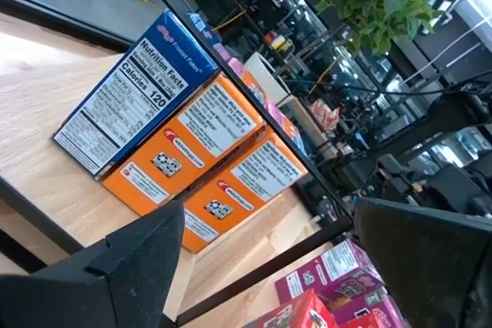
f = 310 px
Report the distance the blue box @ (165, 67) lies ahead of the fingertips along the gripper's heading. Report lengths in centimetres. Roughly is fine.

8 cm.

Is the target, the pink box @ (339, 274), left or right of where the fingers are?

Right.

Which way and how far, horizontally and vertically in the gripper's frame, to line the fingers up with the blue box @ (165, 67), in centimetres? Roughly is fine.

Left: 5 cm, up: 4 cm.

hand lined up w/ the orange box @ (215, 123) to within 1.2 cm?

No.

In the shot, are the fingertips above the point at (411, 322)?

Yes.

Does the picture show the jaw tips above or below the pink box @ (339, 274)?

Above.

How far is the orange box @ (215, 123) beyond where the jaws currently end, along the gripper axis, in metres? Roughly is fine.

0.08 m.

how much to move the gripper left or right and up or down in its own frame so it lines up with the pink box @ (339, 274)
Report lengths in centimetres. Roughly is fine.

Right: 11 cm, down: 20 cm.

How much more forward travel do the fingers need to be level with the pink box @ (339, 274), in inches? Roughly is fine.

8 in.

